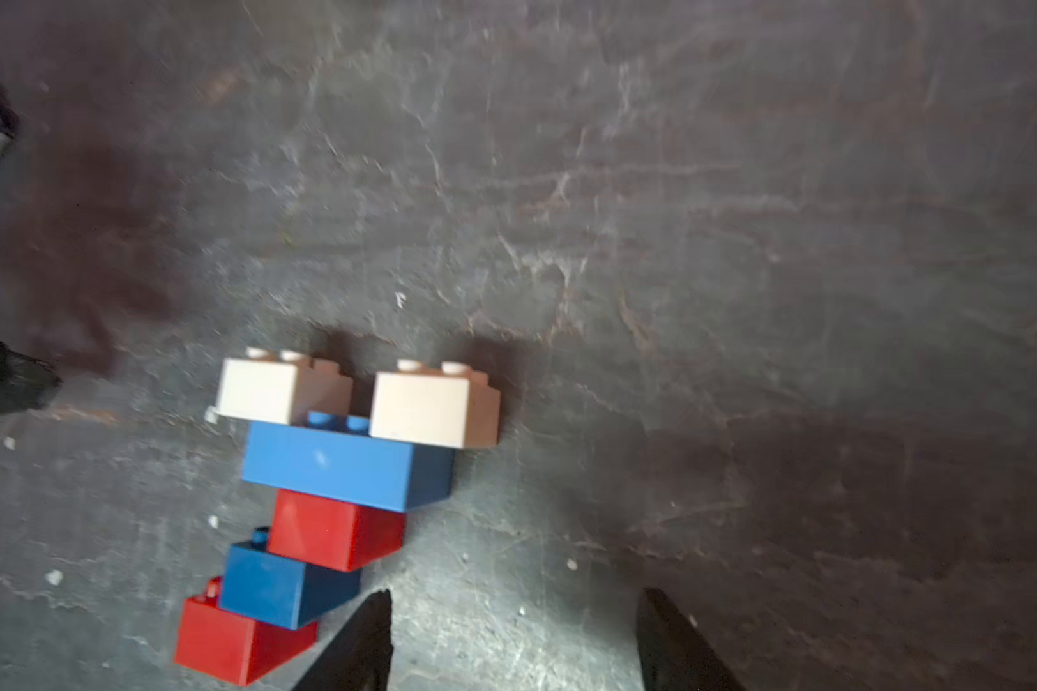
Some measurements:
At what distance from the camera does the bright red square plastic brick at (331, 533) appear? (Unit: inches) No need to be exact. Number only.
5
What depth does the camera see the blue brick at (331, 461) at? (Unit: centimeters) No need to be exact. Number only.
14
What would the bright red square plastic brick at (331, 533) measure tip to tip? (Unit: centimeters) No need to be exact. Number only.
4
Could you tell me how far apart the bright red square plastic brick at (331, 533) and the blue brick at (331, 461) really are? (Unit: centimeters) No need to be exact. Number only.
2
